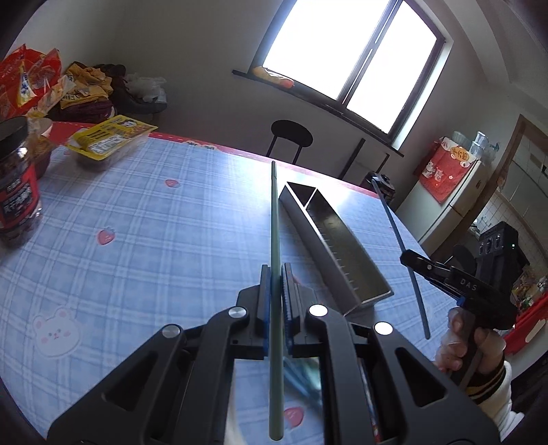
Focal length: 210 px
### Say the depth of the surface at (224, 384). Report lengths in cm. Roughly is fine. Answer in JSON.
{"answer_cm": 5}

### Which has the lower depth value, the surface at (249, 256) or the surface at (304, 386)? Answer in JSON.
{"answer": "surface at (304, 386)"}

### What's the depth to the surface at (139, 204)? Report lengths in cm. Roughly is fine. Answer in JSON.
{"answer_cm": 27}

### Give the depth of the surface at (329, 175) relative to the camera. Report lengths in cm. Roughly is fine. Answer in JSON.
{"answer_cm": 160}

